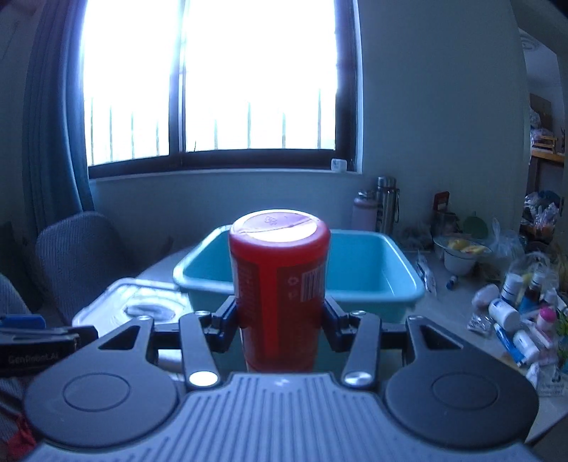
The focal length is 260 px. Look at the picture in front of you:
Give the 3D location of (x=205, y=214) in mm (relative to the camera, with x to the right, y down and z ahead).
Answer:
(-289, -97, 976)

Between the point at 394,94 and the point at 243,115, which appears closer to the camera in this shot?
the point at 394,94

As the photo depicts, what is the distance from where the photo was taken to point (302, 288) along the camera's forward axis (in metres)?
0.099

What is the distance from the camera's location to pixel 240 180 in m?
0.927

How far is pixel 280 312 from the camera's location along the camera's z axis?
0.333ft

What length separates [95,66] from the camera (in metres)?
0.925

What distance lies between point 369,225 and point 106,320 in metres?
0.778

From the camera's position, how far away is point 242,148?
103.5cm

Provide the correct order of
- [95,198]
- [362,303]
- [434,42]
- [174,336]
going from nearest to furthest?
[174,336], [362,303], [434,42], [95,198]

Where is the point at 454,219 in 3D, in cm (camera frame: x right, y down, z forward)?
(63.1, -7.5, 81.4)

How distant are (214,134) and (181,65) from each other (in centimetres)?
35.8

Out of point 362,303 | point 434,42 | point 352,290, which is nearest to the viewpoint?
point 362,303

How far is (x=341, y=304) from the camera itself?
0.272 meters

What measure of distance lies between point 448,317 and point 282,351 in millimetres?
539

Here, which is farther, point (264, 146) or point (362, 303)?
point (264, 146)

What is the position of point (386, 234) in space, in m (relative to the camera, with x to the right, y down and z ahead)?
(0.364, -0.020, 0.872)

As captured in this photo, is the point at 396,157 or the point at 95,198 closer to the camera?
the point at 396,157

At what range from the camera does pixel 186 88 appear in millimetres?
973

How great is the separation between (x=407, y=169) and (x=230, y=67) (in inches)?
32.55

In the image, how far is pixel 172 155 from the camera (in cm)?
100.8

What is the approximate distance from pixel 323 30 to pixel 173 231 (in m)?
1.068

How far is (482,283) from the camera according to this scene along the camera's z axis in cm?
58.0

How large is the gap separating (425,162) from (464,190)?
0.211 m
